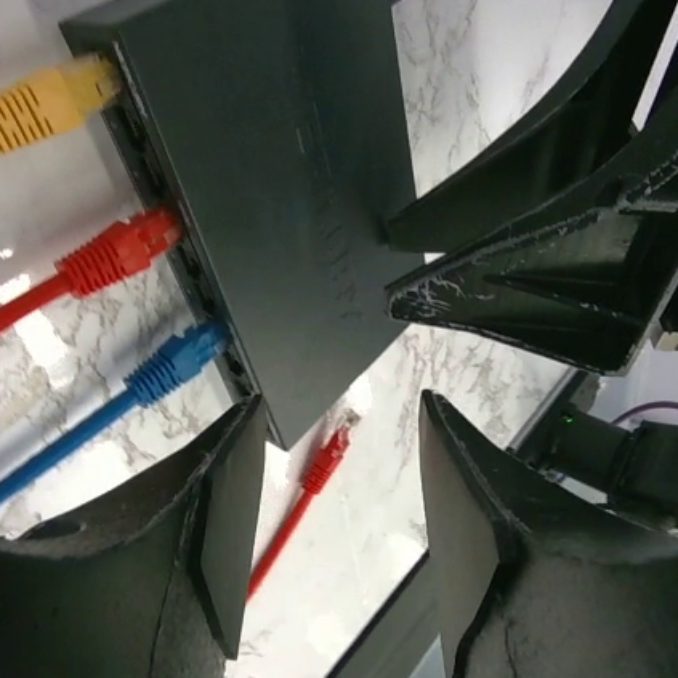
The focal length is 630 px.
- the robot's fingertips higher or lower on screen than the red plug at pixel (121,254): lower
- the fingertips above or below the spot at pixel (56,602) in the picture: above
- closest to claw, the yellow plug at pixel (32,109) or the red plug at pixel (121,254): the red plug
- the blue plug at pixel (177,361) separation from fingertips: 7.0cm
